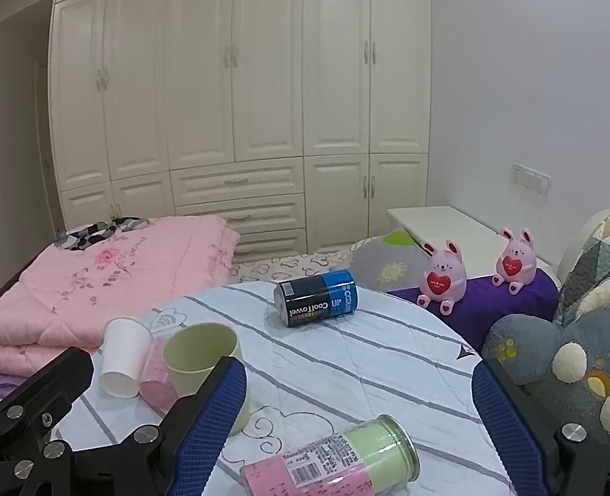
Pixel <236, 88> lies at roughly 1.83 m from the camera.
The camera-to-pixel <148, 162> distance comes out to 1.89 m.
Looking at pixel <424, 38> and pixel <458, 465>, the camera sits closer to pixel <458, 465>.
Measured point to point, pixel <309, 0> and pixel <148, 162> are 1.30 m apart.
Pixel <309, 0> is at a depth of 1.68 m.
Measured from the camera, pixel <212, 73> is 1.78 m away.
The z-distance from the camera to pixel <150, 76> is 1.72 m.
